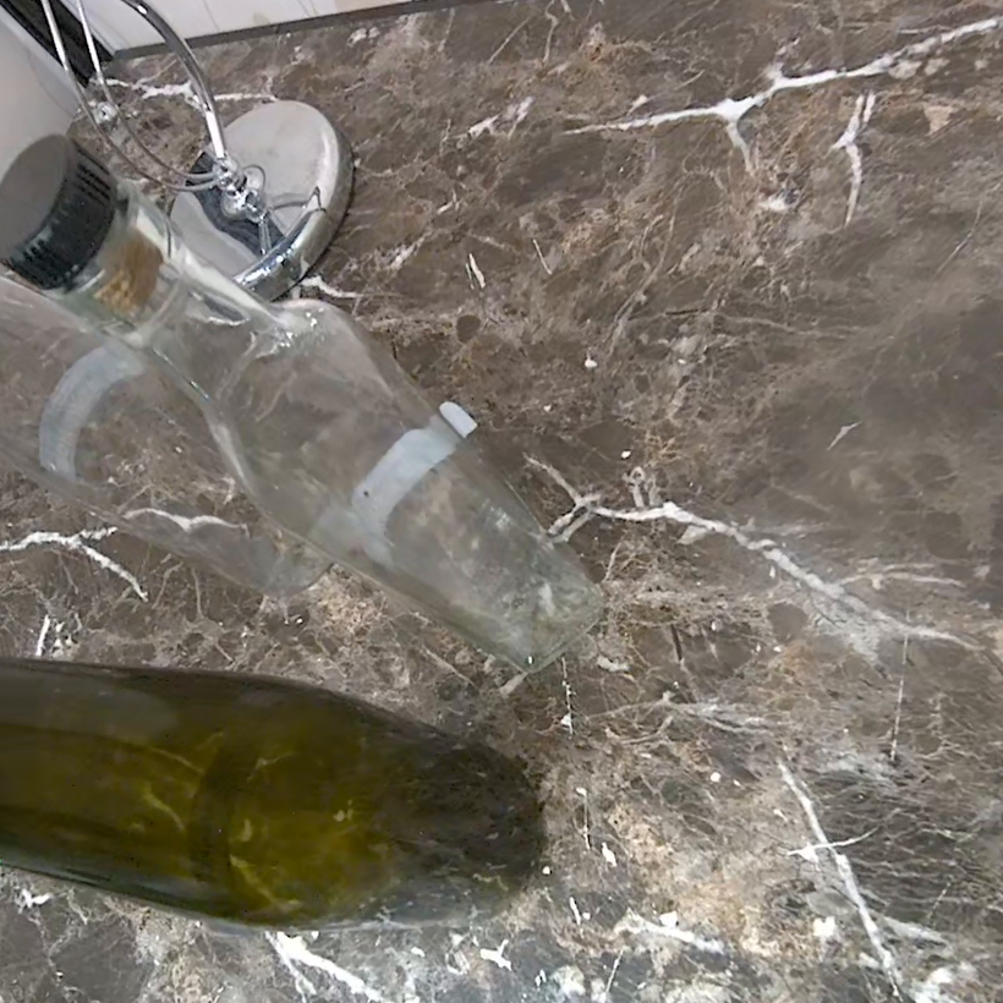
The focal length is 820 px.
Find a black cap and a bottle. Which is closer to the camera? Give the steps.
Black cap: at (51, 207), depth ≈ 16.3 cm
Bottle: at (354, 461), depth ≈ 23.5 cm
Depths: 16.3 < 23.5
Closer: black cap
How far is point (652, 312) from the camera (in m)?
0.426
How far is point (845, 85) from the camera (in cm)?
41.6
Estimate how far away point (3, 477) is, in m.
0.618
